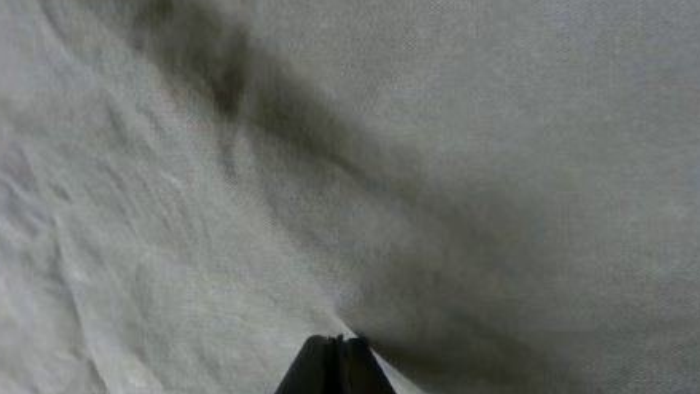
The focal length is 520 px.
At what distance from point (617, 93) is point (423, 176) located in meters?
0.035

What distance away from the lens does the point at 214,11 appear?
0.337 ft

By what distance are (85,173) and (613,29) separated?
12.4cm

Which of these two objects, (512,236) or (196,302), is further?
(196,302)

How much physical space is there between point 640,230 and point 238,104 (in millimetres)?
79

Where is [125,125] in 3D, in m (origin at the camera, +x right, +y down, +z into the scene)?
(-0.054, -0.017, 0.122)

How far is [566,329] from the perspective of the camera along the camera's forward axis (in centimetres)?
9.8

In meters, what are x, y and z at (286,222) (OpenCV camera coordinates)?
(-0.014, 0.006, 0.114)

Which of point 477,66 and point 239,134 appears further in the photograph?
point 239,134

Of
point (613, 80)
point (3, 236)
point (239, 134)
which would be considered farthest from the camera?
point (3, 236)

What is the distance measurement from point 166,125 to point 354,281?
0.055 m

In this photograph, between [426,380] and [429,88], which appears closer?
[429,88]

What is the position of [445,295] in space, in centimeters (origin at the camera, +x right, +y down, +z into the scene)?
(1.9, 2.0, 10.6)

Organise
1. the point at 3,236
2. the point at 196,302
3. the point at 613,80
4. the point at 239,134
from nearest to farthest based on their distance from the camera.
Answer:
1. the point at 613,80
2. the point at 239,134
3. the point at 196,302
4. the point at 3,236

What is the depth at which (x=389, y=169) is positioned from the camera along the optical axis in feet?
0.330

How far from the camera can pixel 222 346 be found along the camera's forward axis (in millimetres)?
138

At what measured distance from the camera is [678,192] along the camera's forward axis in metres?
0.082

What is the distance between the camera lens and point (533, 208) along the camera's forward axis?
92 millimetres

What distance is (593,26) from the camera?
0.077 m

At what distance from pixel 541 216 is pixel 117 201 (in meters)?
0.102

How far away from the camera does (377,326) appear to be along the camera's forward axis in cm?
11.6

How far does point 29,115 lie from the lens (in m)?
0.135
